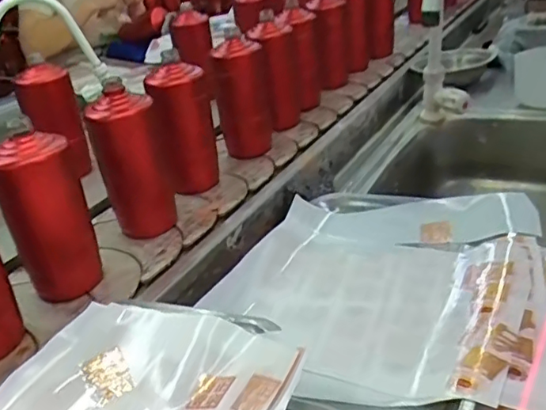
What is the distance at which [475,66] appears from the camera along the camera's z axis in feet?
4.02

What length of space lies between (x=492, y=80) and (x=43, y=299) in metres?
1.10

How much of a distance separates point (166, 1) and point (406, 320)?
1651 millimetres

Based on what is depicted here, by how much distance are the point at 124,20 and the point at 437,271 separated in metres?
1.27

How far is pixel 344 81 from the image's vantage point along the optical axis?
1.16 metres

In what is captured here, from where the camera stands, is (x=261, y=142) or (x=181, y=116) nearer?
(x=181, y=116)

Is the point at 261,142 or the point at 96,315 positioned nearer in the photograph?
the point at 96,315

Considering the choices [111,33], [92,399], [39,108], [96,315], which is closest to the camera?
[92,399]

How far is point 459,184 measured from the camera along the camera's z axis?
3.137ft

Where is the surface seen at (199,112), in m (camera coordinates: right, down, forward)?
(-0.101, -0.126, 0.774)

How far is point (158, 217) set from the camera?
2.349ft

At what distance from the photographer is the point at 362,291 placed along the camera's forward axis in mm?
583

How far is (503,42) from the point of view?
1144 mm

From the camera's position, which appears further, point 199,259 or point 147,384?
point 199,259

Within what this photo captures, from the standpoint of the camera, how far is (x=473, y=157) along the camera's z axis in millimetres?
1092

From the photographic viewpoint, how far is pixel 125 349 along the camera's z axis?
0.49 m

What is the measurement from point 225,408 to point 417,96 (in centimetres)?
88.9

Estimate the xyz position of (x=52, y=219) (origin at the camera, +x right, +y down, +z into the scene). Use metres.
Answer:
(-0.229, 0.015, 0.586)

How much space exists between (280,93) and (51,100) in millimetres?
367

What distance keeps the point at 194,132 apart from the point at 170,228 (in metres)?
0.14

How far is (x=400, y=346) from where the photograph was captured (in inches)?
19.90

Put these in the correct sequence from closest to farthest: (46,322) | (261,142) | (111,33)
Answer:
(46,322)
(261,142)
(111,33)

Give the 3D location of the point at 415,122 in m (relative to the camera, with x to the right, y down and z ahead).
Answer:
(0.260, -0.151, 1.035)
